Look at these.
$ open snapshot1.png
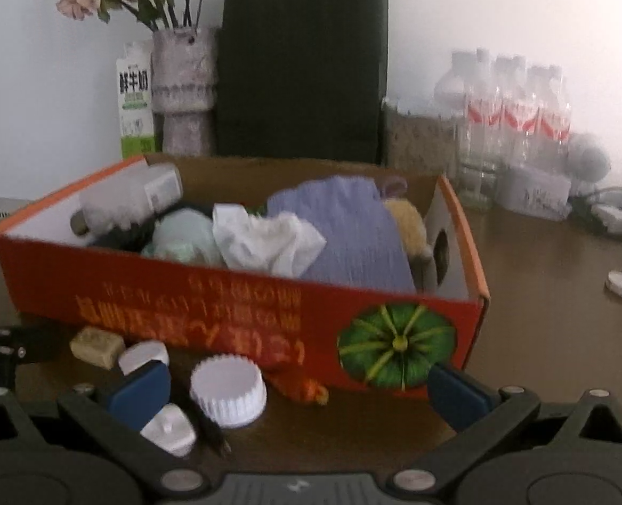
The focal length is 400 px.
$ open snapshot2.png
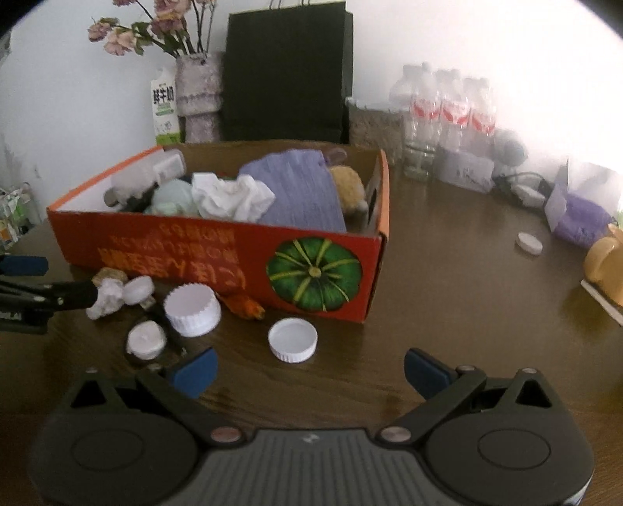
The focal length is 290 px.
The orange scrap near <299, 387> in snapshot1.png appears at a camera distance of 20 cm.
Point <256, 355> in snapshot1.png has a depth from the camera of 21 cm.
